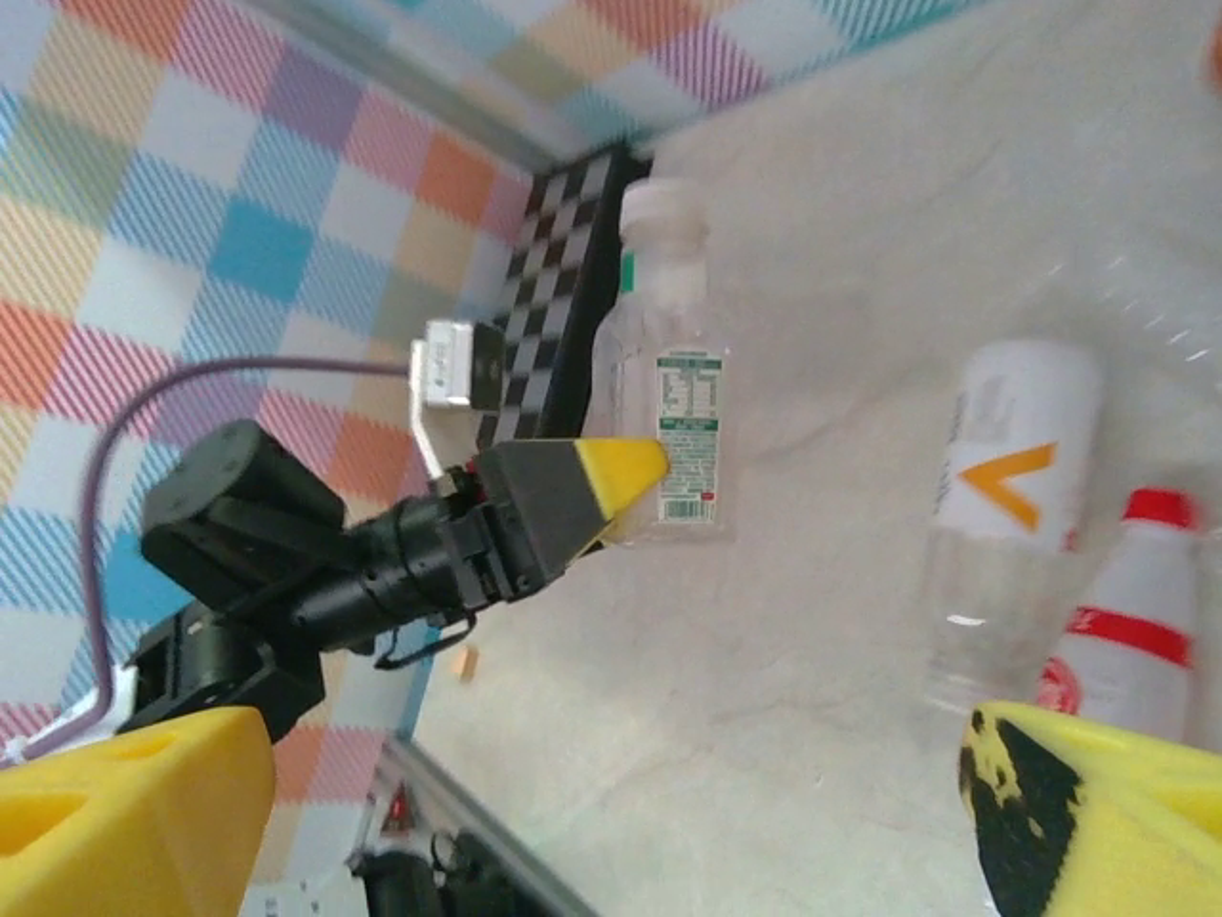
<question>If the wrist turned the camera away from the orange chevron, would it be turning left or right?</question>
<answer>Left</answer>
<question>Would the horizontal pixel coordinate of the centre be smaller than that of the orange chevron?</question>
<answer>Yes</answer>
